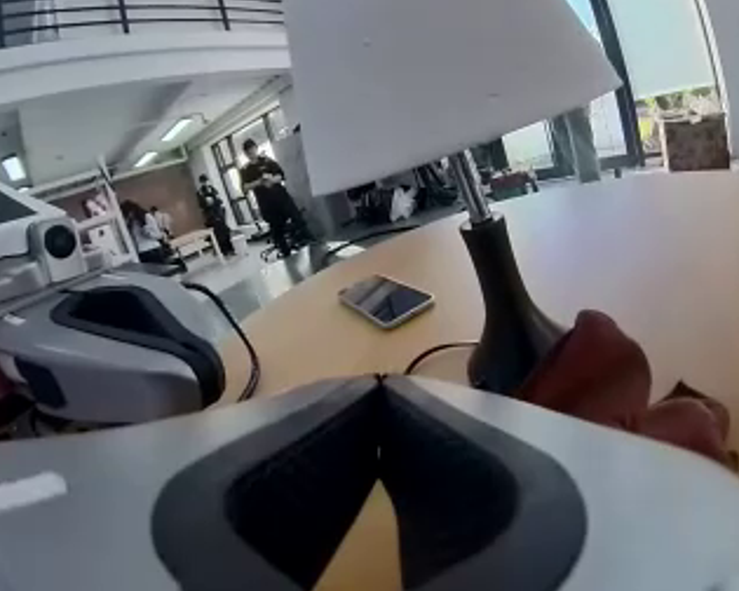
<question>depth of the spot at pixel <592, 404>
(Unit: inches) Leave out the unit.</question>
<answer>7.0</answer>
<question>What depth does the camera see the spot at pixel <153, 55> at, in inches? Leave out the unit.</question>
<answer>104.9</answer>
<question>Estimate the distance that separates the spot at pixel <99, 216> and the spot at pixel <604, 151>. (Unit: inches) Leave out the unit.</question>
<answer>191.7</answer>
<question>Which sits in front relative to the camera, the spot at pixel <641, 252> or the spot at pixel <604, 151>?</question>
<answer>spot at pixel <641, 252></answer>
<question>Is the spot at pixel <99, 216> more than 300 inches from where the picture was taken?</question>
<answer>No</answer>
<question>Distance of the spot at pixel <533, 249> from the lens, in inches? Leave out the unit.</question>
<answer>18.6</answer>
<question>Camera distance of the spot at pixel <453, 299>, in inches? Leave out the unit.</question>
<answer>16.8</answer>
